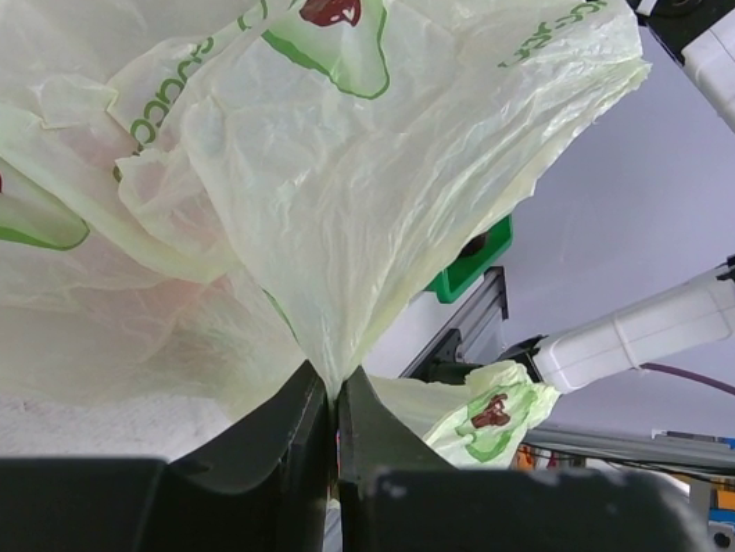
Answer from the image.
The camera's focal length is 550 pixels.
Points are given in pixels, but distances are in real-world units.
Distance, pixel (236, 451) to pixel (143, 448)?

280 millimetres

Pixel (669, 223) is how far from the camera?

751 millimetres

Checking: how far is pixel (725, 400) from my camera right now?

814 millimetres

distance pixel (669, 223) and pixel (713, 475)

397 millimetres

